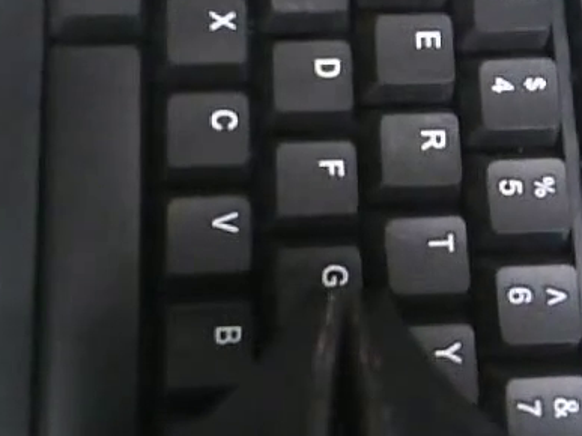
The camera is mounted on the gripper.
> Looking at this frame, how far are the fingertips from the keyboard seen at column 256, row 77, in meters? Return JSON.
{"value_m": 0.057}
